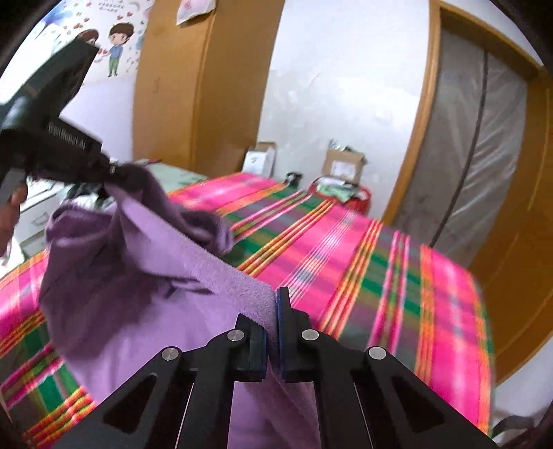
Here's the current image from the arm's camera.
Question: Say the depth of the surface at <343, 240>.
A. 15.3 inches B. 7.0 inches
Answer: A

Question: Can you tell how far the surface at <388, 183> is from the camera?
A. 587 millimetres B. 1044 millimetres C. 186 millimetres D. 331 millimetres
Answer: B

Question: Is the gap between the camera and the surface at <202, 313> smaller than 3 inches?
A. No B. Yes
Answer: A

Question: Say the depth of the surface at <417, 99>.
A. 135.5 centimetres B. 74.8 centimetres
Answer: B

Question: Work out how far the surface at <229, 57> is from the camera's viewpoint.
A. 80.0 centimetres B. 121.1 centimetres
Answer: A

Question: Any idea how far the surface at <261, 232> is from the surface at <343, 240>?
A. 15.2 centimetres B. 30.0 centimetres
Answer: A

